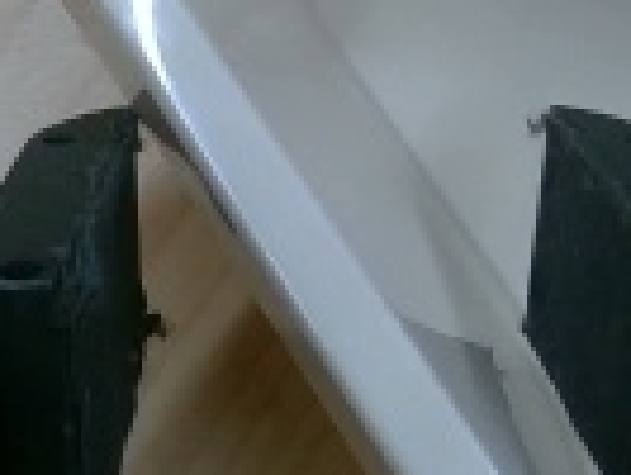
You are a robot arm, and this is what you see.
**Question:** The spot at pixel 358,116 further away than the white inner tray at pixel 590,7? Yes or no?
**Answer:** no

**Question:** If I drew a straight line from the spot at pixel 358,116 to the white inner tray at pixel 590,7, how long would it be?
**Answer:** About 5.0 cm.

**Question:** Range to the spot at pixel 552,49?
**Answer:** 16.3 cm or so.

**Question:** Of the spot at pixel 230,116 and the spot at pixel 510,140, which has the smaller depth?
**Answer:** Going with the spot at pixel 230,116.

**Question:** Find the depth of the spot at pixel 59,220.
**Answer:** Estimated at 8.2 cm.

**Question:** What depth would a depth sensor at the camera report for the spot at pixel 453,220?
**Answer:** About 14.4 cm.

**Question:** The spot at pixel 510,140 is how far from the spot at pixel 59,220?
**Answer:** Somewhere around 8.9 cm.

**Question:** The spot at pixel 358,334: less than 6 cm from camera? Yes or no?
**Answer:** no

